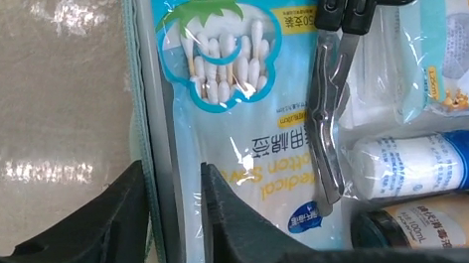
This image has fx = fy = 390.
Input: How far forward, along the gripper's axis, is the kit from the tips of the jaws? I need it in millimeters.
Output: About 74 millimeters along the axis.
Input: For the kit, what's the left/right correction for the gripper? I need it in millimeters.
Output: It comes to 65 millimeters right.
